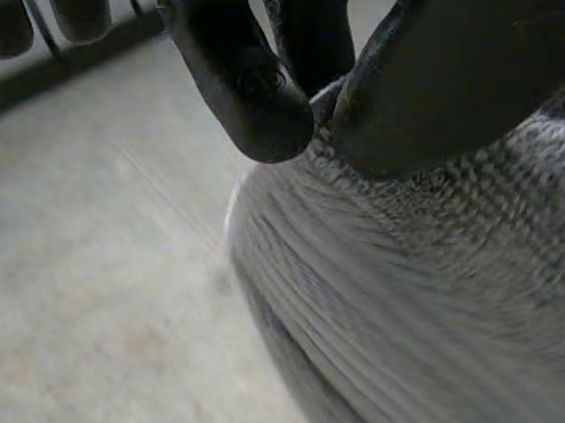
What's the camera's distance to point x=42, y=337? Measure in centimetres. Return JSON. -> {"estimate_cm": 82.5}
which of point x=214, y=409 and point x=27, y=164 does the camera see from farther away
Return JSON. -> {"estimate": "point x=27, y=164"}
In this image, is point x=198, y=218 over 200 cm away from the camera? Return JSON. -> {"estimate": false}
What is the distance between the camera and point x=74, y=307? Measure in centimetres. Return JSON. -> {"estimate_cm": 85.1}
